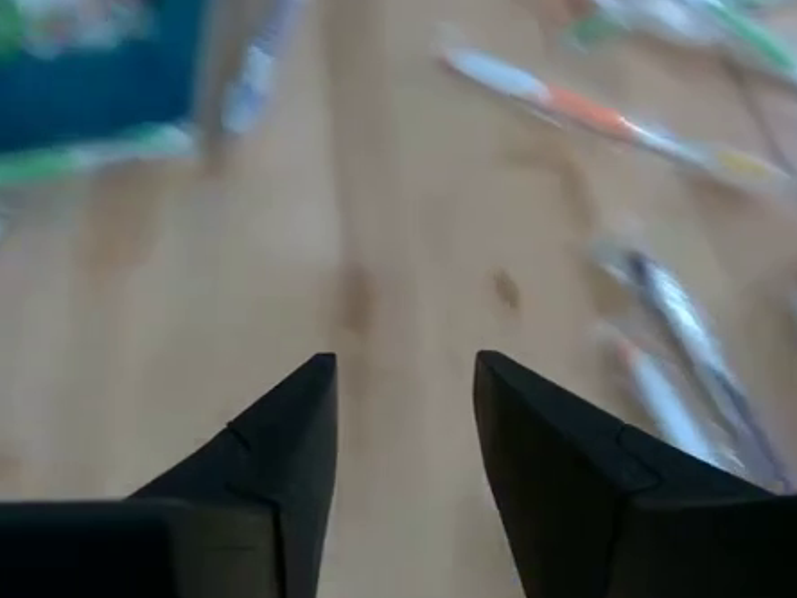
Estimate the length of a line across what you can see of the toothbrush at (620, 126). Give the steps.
True span: about 18.2 cm
Edge pixels: (441, 58), (776, 187)
Span in the image = sqrt((776 - 441)^2 + (187 - 58)^2) = 359 px
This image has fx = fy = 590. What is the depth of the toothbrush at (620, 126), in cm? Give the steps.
Depth = focal length * true span / span in the image = 590 * 18.2 / 359 = 29.9 cm
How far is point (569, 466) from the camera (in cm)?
6.9
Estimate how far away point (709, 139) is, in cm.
28.4
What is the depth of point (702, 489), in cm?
5.9
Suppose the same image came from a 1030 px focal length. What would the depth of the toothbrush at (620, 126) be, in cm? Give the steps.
Depth = focal length * true span / span in the image = 1030 * 18.2 / 359 = 52.2 cm
